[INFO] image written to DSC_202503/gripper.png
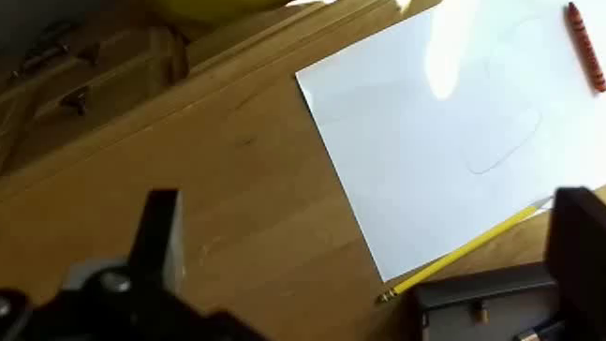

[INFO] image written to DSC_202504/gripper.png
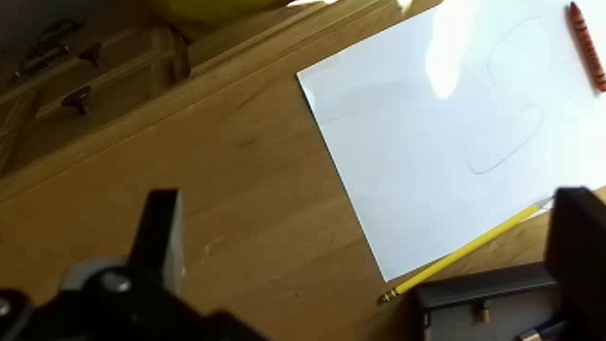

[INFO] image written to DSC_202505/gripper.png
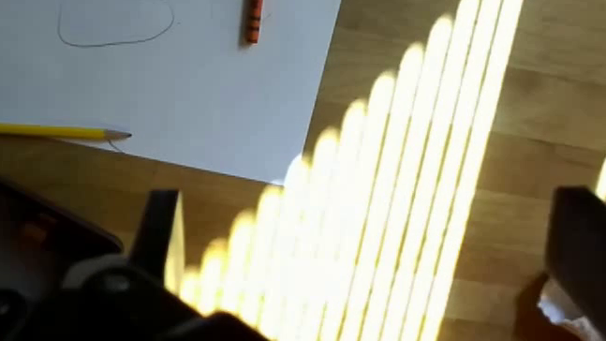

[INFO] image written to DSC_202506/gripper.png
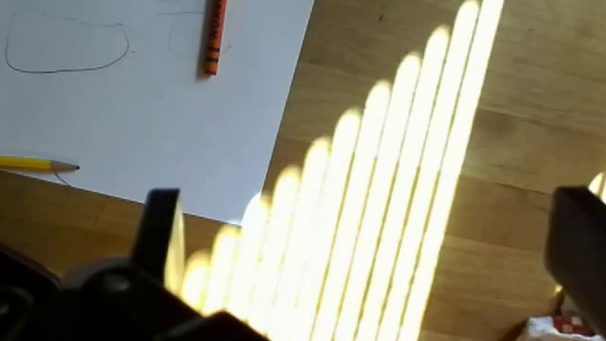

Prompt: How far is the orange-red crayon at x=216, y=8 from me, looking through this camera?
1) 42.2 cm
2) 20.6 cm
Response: 1) 42.2 cm

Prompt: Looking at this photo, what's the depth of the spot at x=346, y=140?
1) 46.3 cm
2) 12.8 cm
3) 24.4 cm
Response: 1) 46.3 cm

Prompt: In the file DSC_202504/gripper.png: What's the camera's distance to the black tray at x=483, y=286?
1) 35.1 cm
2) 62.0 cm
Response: 2) 62.0 cm

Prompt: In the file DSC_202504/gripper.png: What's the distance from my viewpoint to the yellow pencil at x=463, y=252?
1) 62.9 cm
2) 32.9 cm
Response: 1) 62.9 cm

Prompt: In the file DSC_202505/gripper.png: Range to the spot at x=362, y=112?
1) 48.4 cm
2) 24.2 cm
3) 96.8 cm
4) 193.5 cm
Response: 1) 48.4 cm

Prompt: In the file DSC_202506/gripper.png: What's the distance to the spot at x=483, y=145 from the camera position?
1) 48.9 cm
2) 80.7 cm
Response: 1) 48.9 cm

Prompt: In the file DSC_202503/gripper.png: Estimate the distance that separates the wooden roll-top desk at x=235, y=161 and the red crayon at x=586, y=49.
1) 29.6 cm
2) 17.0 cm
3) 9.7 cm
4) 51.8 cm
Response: 1) 29.6 cm

